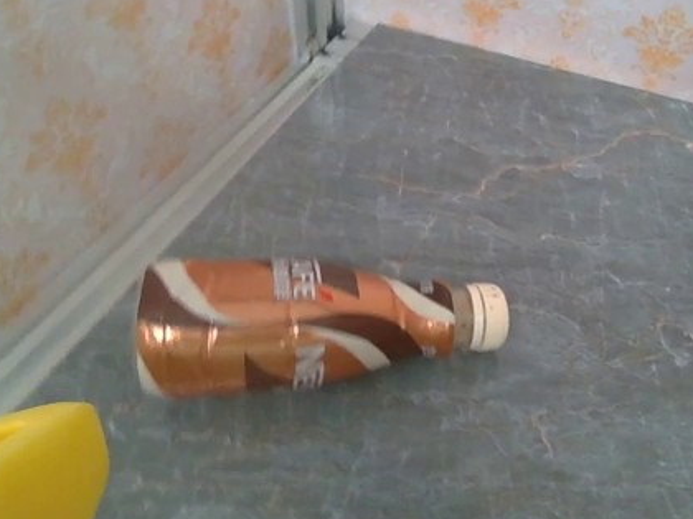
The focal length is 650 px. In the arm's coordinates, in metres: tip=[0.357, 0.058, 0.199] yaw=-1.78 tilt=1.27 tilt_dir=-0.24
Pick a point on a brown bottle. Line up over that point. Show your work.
Brown bottle: pixel (302, 327)
Where the gripper would land: below the image
Error right in the image: about -0.042 m
Error up in the image: about 0.115 m
Image right, in the arm's axes = (cos(yaw), sin(yaw)) = (cos(-1.78), sin(-1.78)) = (-0.208, -0.978)
Image up, in the arm's axes = (-sin(yaw), cos(yaw)) = (0.978, -0.208)
Move = error right * image right + error up * image up = -0.042 * (-0.208, -0.978) + 0.115 * (0.978, -0.208) = (0.121, 0.017) m
New position = tip + move = (0.357, 0.058) + (0.121, 0.017) = (0.478, 0.075) m
Distance to move = sqrt(0.121^2 + 0.017^2) = 0.122 m
Already lined up (within 0.02 m)? 0.122 >= 0.02, so no
